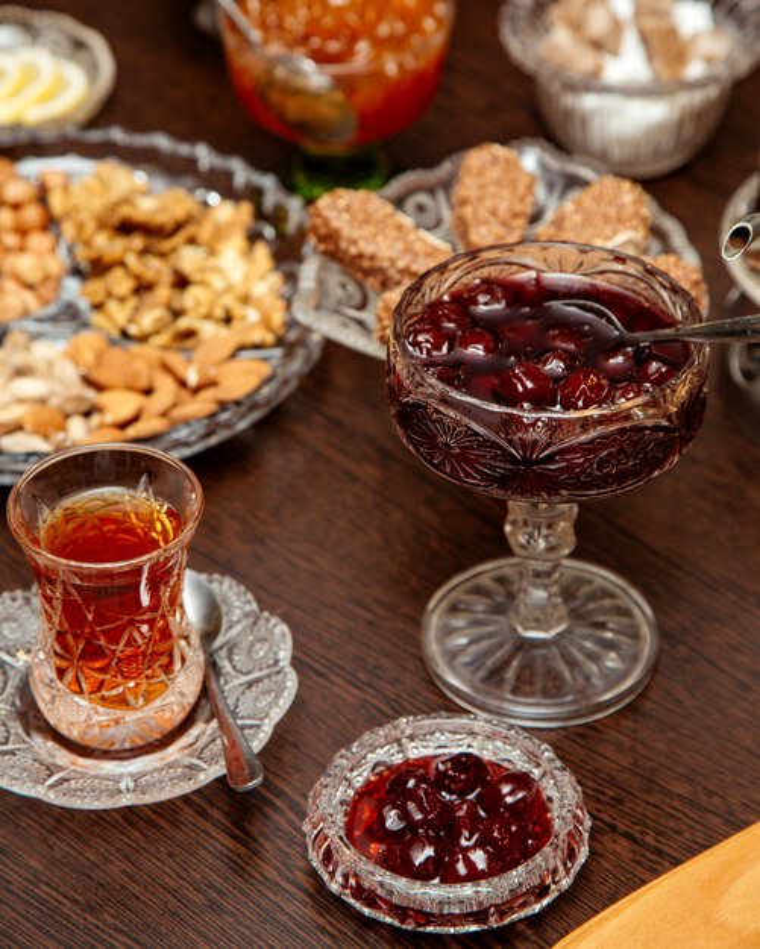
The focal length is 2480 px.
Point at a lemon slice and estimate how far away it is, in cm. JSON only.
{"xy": [58, 94], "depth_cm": 112.7}
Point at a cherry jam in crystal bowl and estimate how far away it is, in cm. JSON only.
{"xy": [542, 373], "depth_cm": 77.4}
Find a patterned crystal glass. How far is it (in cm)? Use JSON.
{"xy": [543, 476], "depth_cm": 77.1}
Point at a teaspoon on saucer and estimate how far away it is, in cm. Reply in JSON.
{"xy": [222, 711], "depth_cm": 79.8}
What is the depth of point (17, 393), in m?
0.919
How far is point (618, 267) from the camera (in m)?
0.830
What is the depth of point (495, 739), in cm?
78.4
